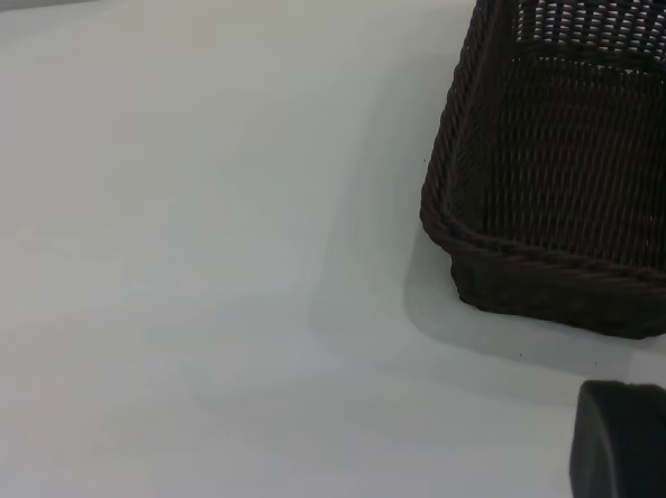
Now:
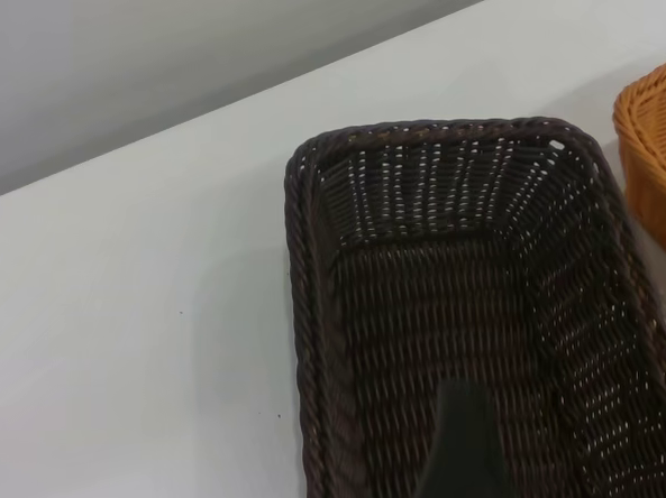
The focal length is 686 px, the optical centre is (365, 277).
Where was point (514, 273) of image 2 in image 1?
[665, 109]
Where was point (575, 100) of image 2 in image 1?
out of view
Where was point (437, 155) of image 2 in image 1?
out of view
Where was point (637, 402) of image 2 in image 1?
out of view
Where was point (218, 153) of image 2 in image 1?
out of view
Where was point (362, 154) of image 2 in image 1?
out of view
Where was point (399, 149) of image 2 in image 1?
out of view
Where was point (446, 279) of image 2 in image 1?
[600, 99]
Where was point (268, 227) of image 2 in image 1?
[462, 40]
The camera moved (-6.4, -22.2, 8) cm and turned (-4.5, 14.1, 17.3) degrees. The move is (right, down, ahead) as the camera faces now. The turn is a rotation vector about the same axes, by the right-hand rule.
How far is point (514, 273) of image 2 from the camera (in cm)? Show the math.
Match in image 1: (665, 109)
Lens distortion: small
With the camera's turn undone = (665, 109) rotated by (4.5, -14.1, -17.3) degrees = (420, 9)
Parallax in y = 9 - 273 = -264 px
Pixels from centre = 9 - 277 = -268 px
Depth = (focal length * move down - pixels from centre * move ahead) / parallax = (686 * (-22.2) - (-268) * 8) / (-264) = (-15229.2 - (-2144)) / (-264) = -13085.2 / (-264) = 49.6 cm
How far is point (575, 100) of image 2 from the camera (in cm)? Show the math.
Match in image 1: out of view, so can't triangulate
Depth by eye: about 60.6 cm
